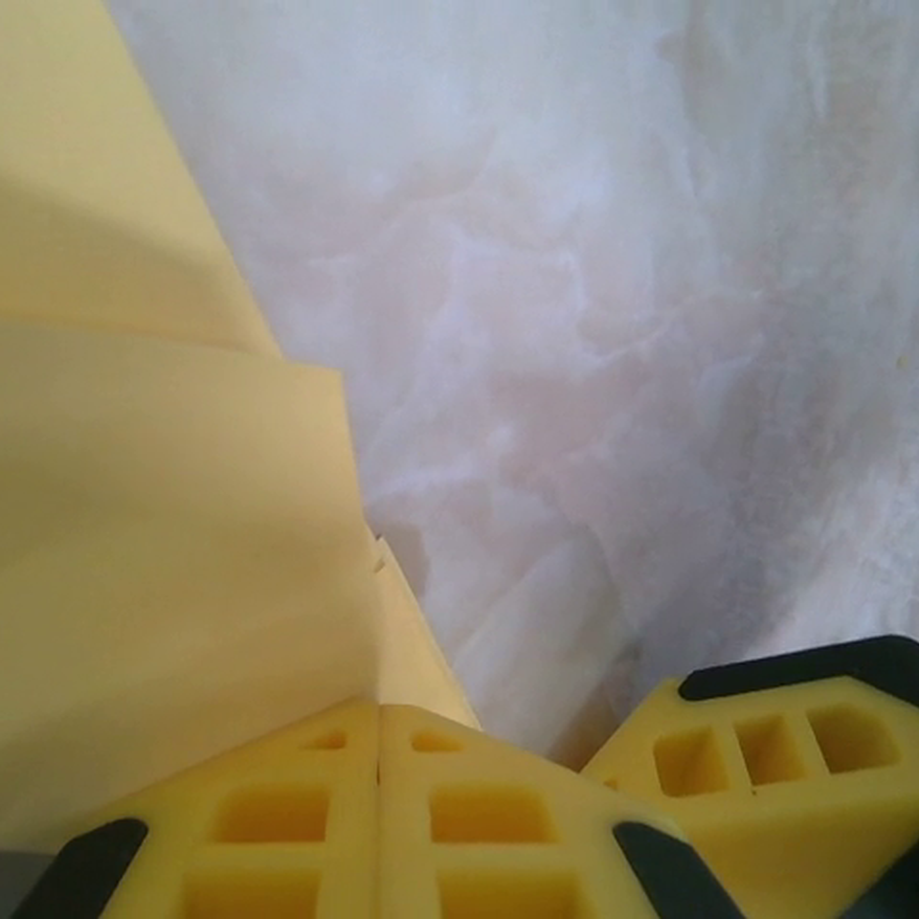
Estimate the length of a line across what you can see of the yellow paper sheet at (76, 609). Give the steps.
Actual span ≈ 4.4 cm
Opposite edges: (76, 332), (76, 814)
Apparent span = 814 − 332 = 482 px
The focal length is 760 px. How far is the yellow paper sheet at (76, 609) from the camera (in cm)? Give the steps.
Depth = focal length × actual span ÷ apparent span = 760 × 4.4 ÷ 482 = 6.9 cm
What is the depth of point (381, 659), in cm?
9.2
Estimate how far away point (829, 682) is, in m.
0.116
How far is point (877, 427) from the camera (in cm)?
21.0
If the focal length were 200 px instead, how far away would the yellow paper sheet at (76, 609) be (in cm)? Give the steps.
Depth = focal length × actual span ÷ apparent span = 200 × 4.4 ÷ 482 = 1.8 cm
